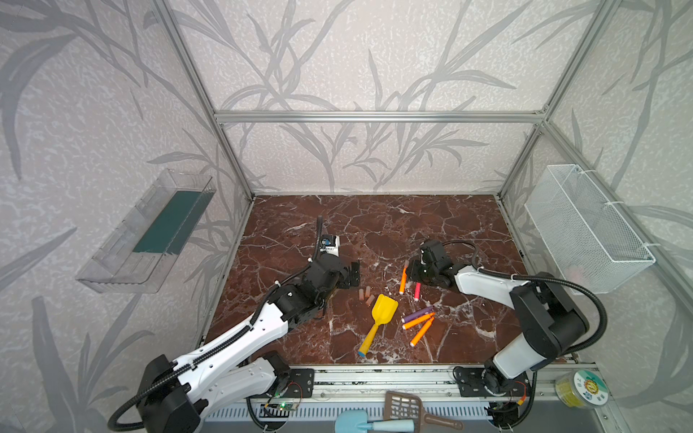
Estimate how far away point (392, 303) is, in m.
0.888
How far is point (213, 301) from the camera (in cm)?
96.0
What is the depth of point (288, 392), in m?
0.734
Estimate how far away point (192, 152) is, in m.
0.884
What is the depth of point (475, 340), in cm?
83.1
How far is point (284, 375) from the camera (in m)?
0.660
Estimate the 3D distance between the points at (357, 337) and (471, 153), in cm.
85.4
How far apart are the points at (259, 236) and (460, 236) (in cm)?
82.7
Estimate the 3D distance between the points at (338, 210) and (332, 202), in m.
0.061
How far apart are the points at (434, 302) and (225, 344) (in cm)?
66.3
